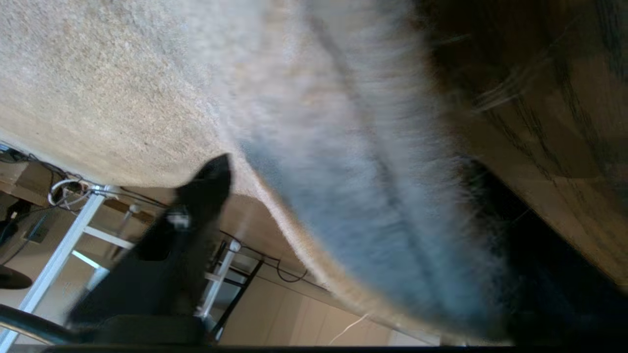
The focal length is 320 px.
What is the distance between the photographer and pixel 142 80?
209 millimetres

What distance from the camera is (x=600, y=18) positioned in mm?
93

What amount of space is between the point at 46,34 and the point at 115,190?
102.9cm

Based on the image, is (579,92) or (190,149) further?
(190,149)

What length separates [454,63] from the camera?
4.80 inches

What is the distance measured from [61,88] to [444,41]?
31.5cm

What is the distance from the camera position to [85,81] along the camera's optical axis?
24.0 centimetres

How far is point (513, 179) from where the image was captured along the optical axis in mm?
179

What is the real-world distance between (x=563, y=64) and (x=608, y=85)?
1.8 centimetres

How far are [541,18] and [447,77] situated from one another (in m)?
0.034

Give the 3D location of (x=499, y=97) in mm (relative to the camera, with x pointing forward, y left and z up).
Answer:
(130, -77, 34)

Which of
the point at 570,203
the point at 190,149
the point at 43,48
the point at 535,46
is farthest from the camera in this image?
the point at 190,149

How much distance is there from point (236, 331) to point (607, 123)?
7.641 feet

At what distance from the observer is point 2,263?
1.705m

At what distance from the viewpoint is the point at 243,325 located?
2.137 m

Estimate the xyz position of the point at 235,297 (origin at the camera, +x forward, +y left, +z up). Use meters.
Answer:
(2.013, 0.499, -0.748)

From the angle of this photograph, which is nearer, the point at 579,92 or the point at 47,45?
the point at 579,92

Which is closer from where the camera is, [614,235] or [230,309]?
[614,235]

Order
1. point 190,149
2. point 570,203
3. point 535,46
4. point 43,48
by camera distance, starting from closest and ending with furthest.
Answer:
point 535,46 → point 570,203 → point 43,48 → point 190,149

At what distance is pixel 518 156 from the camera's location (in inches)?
6.29

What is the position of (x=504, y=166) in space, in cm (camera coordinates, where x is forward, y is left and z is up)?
(17.0, -10.3, 0.8)

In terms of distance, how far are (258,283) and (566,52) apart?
7.467ft

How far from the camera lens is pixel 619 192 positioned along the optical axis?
0.534ft
